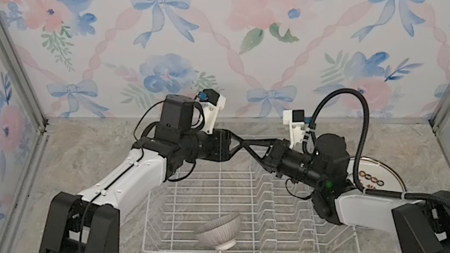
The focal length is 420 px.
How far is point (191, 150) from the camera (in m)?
0.816
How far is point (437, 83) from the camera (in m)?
1.164
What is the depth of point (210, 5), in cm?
98.9
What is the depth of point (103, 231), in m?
0.530
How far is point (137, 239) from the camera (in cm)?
98.4
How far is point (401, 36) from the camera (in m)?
1.054
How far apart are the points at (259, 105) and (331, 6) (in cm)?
34.3
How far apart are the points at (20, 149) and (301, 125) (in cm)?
78.7
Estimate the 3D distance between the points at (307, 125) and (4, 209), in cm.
79.7
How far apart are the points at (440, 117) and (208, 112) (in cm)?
76.8
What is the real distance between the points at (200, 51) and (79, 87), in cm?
36.3
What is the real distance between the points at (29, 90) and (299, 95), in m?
0.763
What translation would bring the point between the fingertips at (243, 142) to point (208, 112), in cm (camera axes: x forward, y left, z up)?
-5.3, 7.8, 6.0
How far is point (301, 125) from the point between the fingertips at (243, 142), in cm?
13.0
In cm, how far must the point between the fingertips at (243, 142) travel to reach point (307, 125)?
14.2
